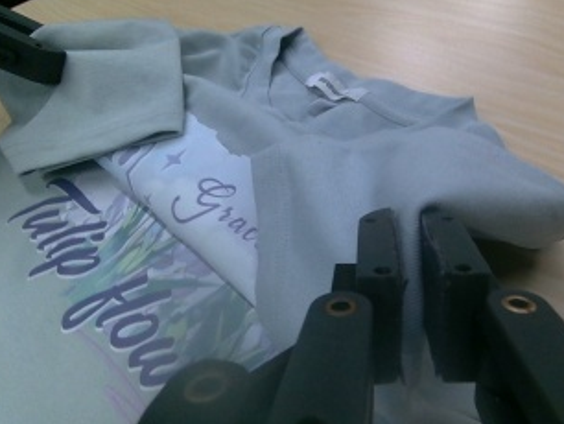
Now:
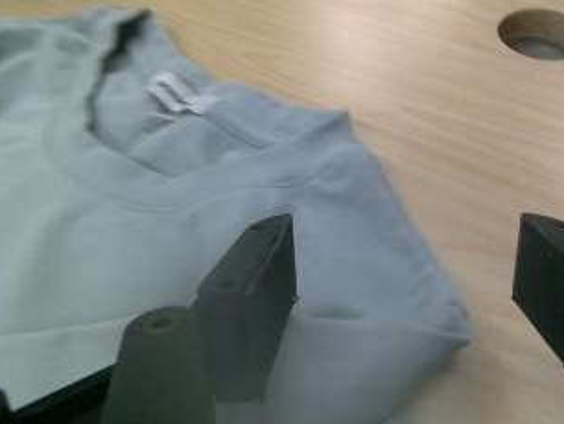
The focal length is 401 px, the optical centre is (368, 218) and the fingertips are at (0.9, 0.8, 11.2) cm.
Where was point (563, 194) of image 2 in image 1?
out of view
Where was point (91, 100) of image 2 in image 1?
[268, 94]
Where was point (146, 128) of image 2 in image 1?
[312, 112]
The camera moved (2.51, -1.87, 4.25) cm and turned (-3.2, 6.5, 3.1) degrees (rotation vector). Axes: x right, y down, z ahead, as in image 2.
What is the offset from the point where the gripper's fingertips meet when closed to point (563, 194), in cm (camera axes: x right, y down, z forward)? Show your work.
Same point in image 1: out of view, so can't triangulate
Estimated depth ~ 15.9 cm
Right of the camera = (x - centre x) * depth / focal length = (563 - 368) * 15.9 / 401 = 7.7 cm
Down from the camera = (y - centre y) * depth / focal length = (194 - 218) * 15.9 / 401 = -1.0 cm
Offset = (right, down, depth) - fingertips = (7.7, -1.0, 15.9) - (0.9, 0.8, 11.2) = (6.8, -1.8, 4.7) cm
If I closed now, would that point be between the fingertips? no
